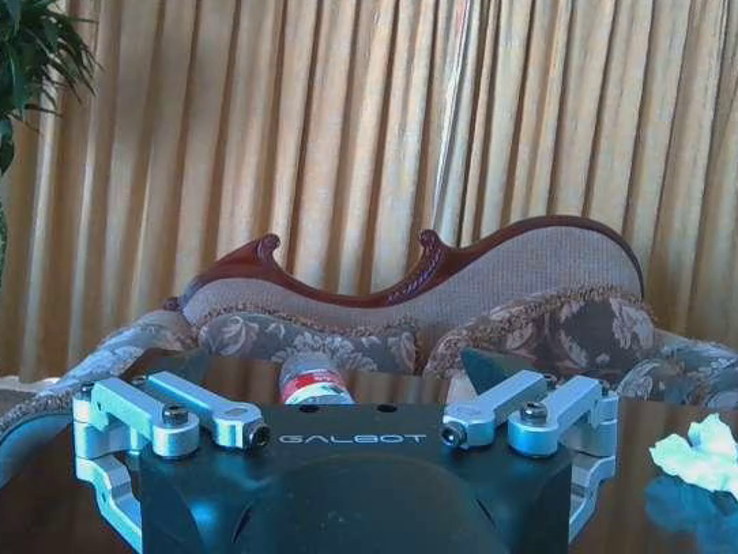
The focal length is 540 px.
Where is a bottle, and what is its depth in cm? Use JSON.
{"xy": [311, 380], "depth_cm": 50.2}
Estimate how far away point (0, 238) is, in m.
1.804
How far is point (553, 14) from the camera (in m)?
2.427
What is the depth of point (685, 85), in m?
2.470
